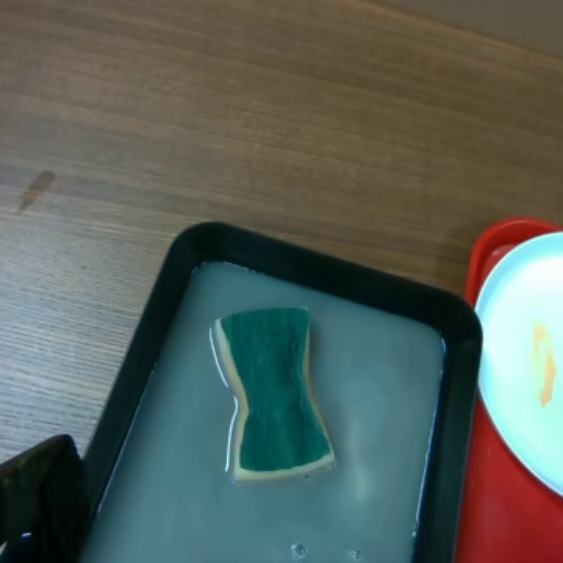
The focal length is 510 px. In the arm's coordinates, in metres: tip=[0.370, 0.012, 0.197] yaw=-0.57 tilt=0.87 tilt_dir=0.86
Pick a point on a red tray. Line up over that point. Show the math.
Red tray: at (523, 524)
Going straight down, the gripper lands at: (272, 485)
Gap right in the image ≈ 0.150 m
Gap up in the image ≈ -0.019 m
Image right, in the arm's axes = (cos(yaw), sin(yaw)) = (cos(-0.57), sin(-0.57)) = (0.842, -0.540)
Image up, in the arm's axes = (-sin(yaw), cos(yaw)) = (0.540, 0.842)
Move = gap right * image right + gap up * image up = 0.150 * (0.842, -0.540) + (-0.019) * (0.540, 0.842) = (0.116, -0.097) m
Goal = tip + move = (0.370, 0.012) + (0.116, -0.097) = (0.486, -0.085) m
Distance to move = sqrt(0.116^2 + (-0.097)^2) = 0.151 m
Lined up before moving (within 0.02 m)? 0.151 >= 0.02, so no
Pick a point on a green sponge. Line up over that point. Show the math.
Green sponge: at (280, 448)
Going straight down, the gripper lands at: (272, 485)
Gap right in the image ≈ 0.002 m
Gap up in the image ≈ 0.019 m
Image right, in the arm's axes = (cos(yaw), sin(yaw)) = (cos(-0.57), sin(-0.57)) = (0.842, -0.540)
Image up, in the arm's axes = (-sin(yaw), cos(yaw)) = (0.540, 0.842)
Move = gap right * image right + gap up * image up = 0.002 * (0.842, -0.540) + 0.019 * (0.540, 0.842) = (0.012, 0.015) m
Goal = tip + move = (0.370, 0.012) + (0.012, 0.015) = (0.382, 0.027) m
Distance to move = sqrt(0.012^2 + 0.015^2) = 0.019 m
Lined up before moving (within 0.02 m)? 0.019 < 0.02, so yes
